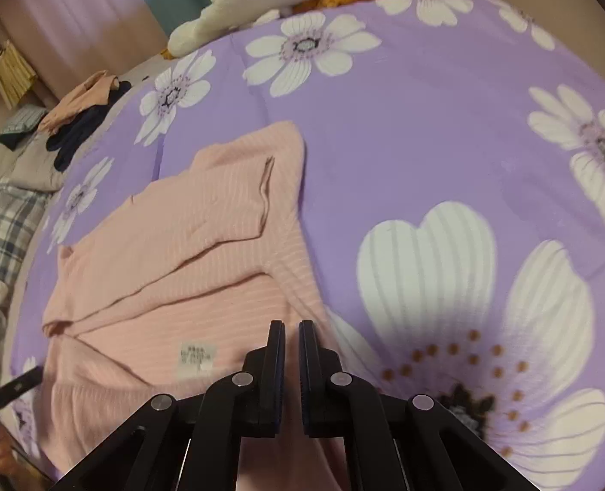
Depth-wise, which is further back, the spot at pixel x=89, y=230 or the spot at pixel x=496, y=334?
Answer:
The spot at pixel x=89, y=230.
The spot at pixel x=136, y=265 vs the spot at pixel x=386, y=239, which is nearer the lens?
Answer:
The spot at pixel x=386, y=239.
Check which of the spot at pixel x=288, y=83 and the spot at pixel x=463, y=166 is farther from the camera.
Answer:
The spot at pixel x=288, y=83.
What's the camera's distance to the spot at pixel x=218, y=278?
Answer:
Approx. 17.1 cm.
